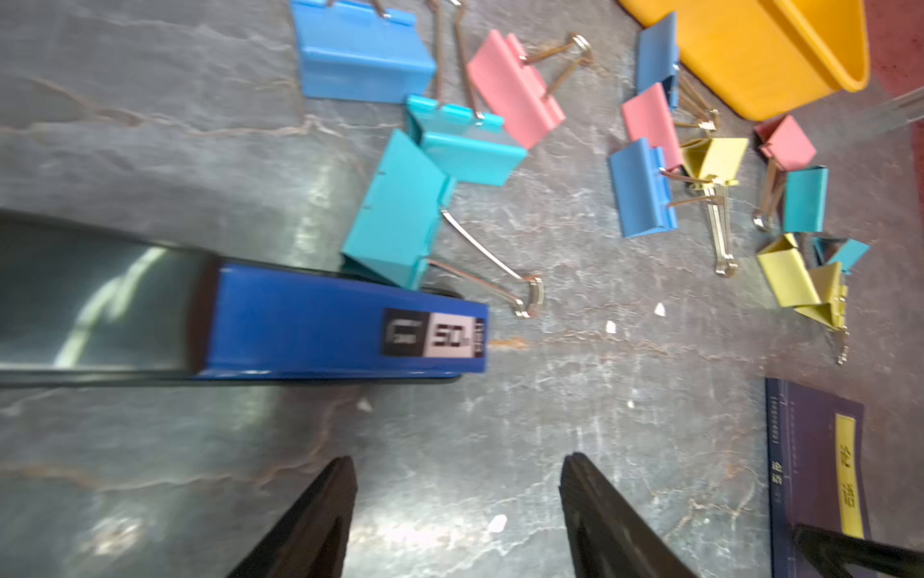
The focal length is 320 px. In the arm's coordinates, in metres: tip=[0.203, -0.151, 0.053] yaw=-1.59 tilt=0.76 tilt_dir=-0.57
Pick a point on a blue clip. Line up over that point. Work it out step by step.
Blue clip: pixel (364, 57)
Going straight down, the gripper lands at: (411, 432)
Error right in the picture ≈ -0.028 m
Error up in the picture ≈ 0.136 m
Picture right, in the arm's axes = (cos(yaw), sin(yaw)) = (cos(-1.59), sin(-1.59)) = (-0.019, -1.000)
Picture up, in the arm's axes = (-sin(yaw), cos(yaw)) = (1.000, -0.019)
Move = error right · picture right + error up · picture up = -0.028 · (-0.019, -1.000) + 0.136 · (1.000, -0.019) = (0.137, 0.025) m
Target = tip + move = (0.203, -0.151) + (0.137, 0.025) = (0.340, -0.126) m
Length of the move = √(0.137² + 0.025²) = 0.139 m
Lined up before moving (within 0.02 m)? 0.139 ≥ 0.02, so no
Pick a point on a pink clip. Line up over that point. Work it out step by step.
Pink clip: pixel (646, 113)
Going straight down, the gripper lands at: (411, 432)
Error right in the picture ≈ 0.152 m
Error up in the picture ≈ 0.172 m
Picture right, in the arm's axes = (cos(yaw), sin(yaw)) = (cos(-1.59), sin(-1.59)) = (-0.019, -1.000)
Picture up, in the arm's axes = (-sin(yaw), cos(yaw)) = (1.000, -0.019)
Move = error right · picture right + error up · picture up = 0.152 · (-0.019, -1.000) + 0.172 · (1.000, -0.019) = (0.169, -0.155) m
Target = tip + move = (0.203, -0.151) + (0.169, -0.155) = (0.372, -0.306) m
Length of the move = √(0.169² + (-0.155)²) = 0.229 m
Lined up before moving (within 0.02 m)? 0.229 ≥ 0.02, so no
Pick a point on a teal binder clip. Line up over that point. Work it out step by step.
Teal binder clip: pixel (806, 183)
Going straight down, the gripper lands at: (411, 432)
Error right in the picture ≈ 0.348 m
Error up in the picture ≈ 0.160 m
Picture right, in the arm's axes = (cos(yaw), sin(yaw)) = (cos(-1.59), sin(-1.59)) = (-0.019, -1.000)
Picture up, in the arm's axes = (-sin(yaw), cos(yaw)) = (1.000, -0.019)
Move = error right · picture right + error up · picture up = 0.348 · (-0.019, -1.000) + 0.160 · (1.000, -0.019) = (0.153, -0.351) m
Target = tip + move = (0.203, -0.151) + (0.153, -0.351) = (0.356, -0.502) m
Length of the move = √(0.153² + (-0.351)²) = 0.383 m
Lined up before moving (within 0.02 m)? 0.383 ≥ 0.02, so no
